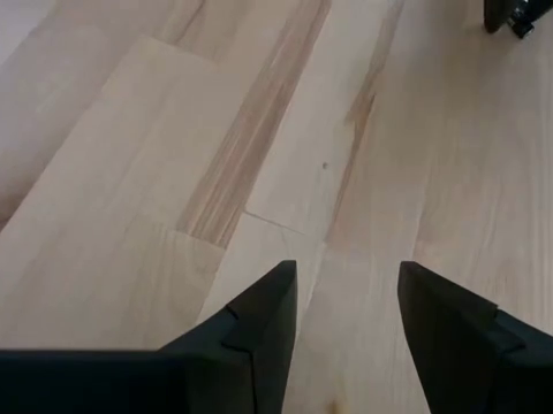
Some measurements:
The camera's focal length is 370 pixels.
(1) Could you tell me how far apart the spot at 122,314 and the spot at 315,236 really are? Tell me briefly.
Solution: About 9.8 centimeters.
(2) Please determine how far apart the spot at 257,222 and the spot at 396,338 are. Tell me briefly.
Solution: About 9.3 centimeters apart.
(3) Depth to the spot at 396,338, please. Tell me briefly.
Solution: Around 18.4 centimeters.
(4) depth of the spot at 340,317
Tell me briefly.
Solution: Roughly 18.5 centimeters from the viewpoint.
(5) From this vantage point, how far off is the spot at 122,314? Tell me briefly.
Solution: Depth: 17.5 centimeters.
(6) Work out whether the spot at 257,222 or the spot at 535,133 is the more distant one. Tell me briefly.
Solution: the spot at 535,133
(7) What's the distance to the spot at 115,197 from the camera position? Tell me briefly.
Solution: I'd estimate 19.3 centimeters.
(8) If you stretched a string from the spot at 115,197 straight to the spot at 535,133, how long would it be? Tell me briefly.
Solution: Close to 26.6 centimeters.
